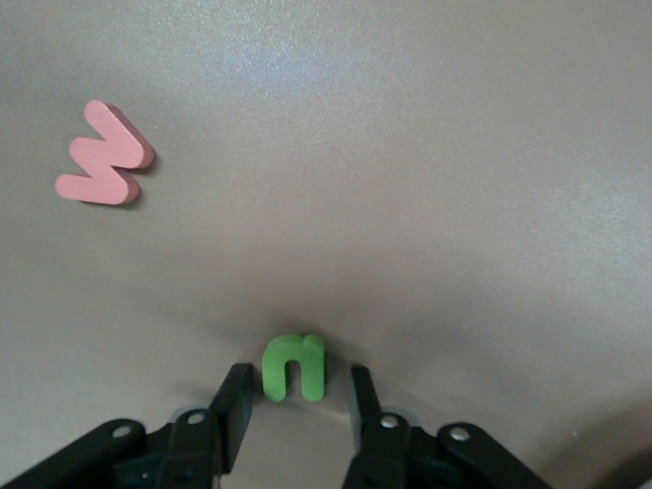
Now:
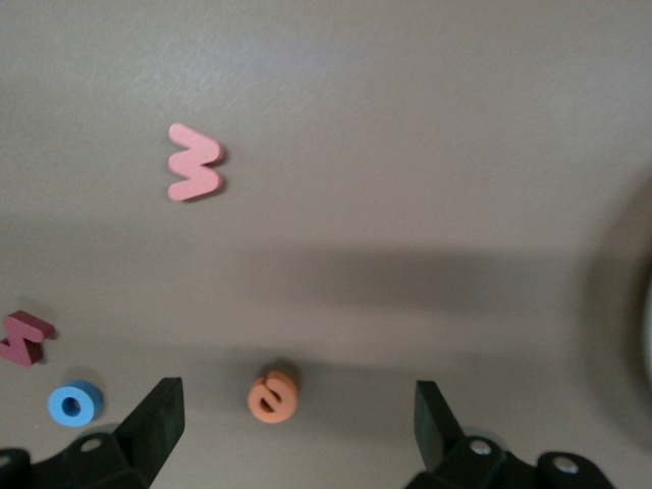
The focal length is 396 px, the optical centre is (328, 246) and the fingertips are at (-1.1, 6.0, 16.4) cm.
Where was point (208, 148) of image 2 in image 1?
[130, 148]
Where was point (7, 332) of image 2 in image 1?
out of view
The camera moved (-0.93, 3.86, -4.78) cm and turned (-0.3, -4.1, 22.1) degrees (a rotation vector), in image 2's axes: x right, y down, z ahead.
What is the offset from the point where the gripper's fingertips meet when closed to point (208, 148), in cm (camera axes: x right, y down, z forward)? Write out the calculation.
In image 1: (130, 148)
Lens distortion: small
With the camera's turn undone = (130, 148) rotated by (0.3, 4.1, -22.1) degrees = (142, 223)
Disparity in y = 223 - 148 = 75 px
Pixels from centre = 223 - 246 = -23 px
Depth = (focal length * move down - pixels from centre * move ahead) / disparity = (396 * 3.86 - (-23) * (-4.78)) / 75 = (1528.56 - 109.94) / 75 = 1418.62 / 75 = 18.9 cm
Right of the camera = (x - centre x) * depth / focal length = (208 - 328) * 18.9 / 396 = -5.7 cm
Down from the camera = (y - centre y) * depth / focal length = (148 - 246) * 18.9 / 396 = -4.7 cm
Offset = (right, down, depth) - fingertips = (-5.7, -4.7, 18.9) - (-1.1, 6.0, 16.4) = (-4.6, -10.7, 2.5) cm
If I closed now, would that point be between the fingertips? no
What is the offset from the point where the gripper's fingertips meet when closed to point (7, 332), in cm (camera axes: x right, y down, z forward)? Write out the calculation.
In image 1: out of view, so can't triangulate
Estimated depth ≈ 20.1 cm
Right of the camera ≈ -16.5 cm
Down from the camera ≈ 4.5 cm
Offset = (right, down, depth) - fingertips = (-16.5, 4.5, 20.1) - (-1.1, 6.0, 16.4) = (-15.4, -1.5, 3.7) cm
If I closed now, would that point be between the fingertips? no
